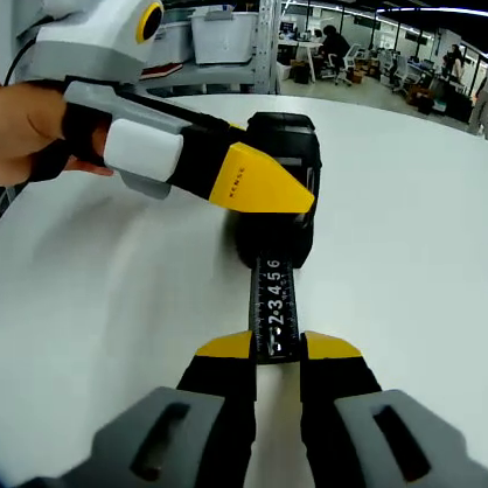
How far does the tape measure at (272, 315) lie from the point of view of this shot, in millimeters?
120 millimeters
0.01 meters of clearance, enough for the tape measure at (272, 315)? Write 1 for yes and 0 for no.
0
